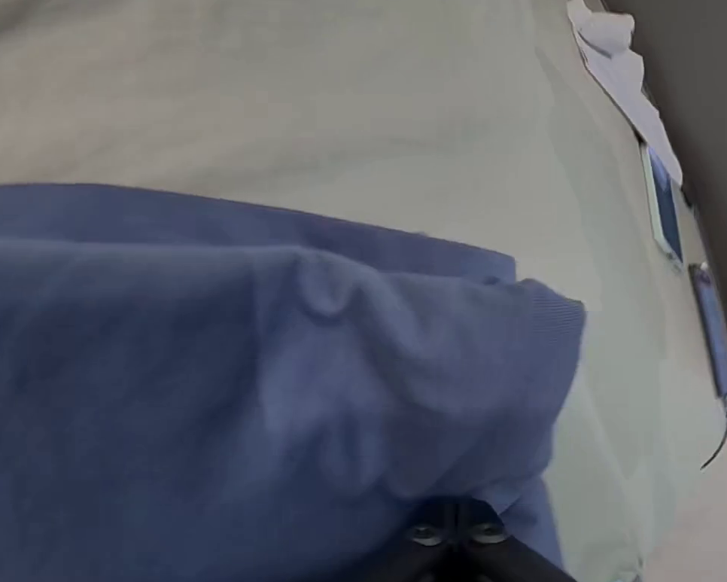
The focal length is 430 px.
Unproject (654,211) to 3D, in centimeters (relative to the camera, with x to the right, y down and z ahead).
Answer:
(28.4, -8.4, 35.3)

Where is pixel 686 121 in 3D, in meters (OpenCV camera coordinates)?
(0.442, -0.254, 0.457)

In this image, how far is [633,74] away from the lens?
0.461 meters

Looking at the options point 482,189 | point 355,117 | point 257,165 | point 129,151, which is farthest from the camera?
point 482,189

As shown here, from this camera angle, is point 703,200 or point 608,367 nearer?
point 608,367

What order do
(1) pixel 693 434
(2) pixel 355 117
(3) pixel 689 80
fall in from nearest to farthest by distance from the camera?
1. (2) pixel 355 117
2. (1) pixel 693 434
3. (3) pixel 689 80

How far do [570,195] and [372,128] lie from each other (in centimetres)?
15.6

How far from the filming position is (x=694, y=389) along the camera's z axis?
32.7cm

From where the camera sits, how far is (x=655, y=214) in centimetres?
35.1

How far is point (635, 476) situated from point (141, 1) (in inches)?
13.92

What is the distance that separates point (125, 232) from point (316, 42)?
0.115 m

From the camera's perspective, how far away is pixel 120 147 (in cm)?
10.8

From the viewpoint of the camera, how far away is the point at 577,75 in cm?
33.1

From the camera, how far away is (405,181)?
0.556 ft

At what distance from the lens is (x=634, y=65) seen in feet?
1.533

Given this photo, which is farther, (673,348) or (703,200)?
(703,200)

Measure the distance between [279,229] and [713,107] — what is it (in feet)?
2.055

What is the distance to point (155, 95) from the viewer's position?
4.62 inches

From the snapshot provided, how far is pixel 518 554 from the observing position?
0.072m

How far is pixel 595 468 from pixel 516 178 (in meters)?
0.169

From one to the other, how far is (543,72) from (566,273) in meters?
0.174

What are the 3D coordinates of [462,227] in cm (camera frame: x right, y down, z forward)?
(4.2, -2.8, 18.2)

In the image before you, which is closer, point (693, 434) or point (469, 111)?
point (469, 111)
